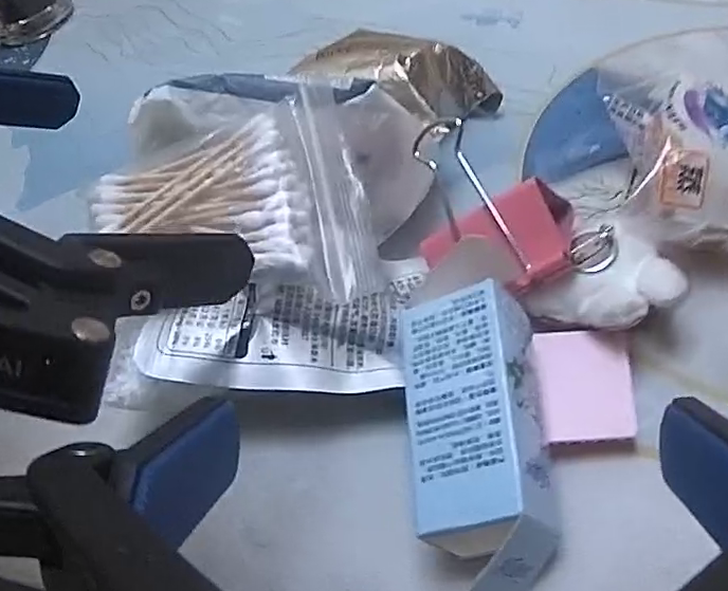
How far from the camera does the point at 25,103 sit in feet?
0.77

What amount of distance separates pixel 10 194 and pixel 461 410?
29.9cm

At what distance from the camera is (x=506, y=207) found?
0.26m

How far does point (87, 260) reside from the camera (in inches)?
6.17

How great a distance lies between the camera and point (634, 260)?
24.9cm

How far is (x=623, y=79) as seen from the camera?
361 millimetres

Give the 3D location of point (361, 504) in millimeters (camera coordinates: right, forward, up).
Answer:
(-2, 240, -65)

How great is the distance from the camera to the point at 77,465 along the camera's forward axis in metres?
0.09

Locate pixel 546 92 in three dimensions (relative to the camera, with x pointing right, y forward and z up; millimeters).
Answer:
(88, 366, 98)

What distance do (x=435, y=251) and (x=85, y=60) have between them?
0.33 meters

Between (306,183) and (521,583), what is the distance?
13.8cm

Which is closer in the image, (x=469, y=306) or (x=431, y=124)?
(x=469, y=306)

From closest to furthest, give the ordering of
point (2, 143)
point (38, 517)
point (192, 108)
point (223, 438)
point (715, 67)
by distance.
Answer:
1. point (38, 517)
2. point (223, 438)
3. point (192, 108)
4. point (715, 67)
5. point (2, 143)

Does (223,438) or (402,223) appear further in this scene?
(402,223)

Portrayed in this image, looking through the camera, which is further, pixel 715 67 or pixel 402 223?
pixel 715 67

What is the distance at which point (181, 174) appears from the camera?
0.26 metres

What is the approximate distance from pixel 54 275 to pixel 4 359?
24 millimetres

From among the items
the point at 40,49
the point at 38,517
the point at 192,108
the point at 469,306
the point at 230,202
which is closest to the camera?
the point at 38,517

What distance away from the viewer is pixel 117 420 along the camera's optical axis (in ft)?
0.88

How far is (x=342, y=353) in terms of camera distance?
25.4cm

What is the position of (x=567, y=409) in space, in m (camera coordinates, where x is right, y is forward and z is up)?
(0.062, 0.235, -0.036)

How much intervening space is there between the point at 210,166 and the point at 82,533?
0.20 m

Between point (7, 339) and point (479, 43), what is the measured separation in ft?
1.09
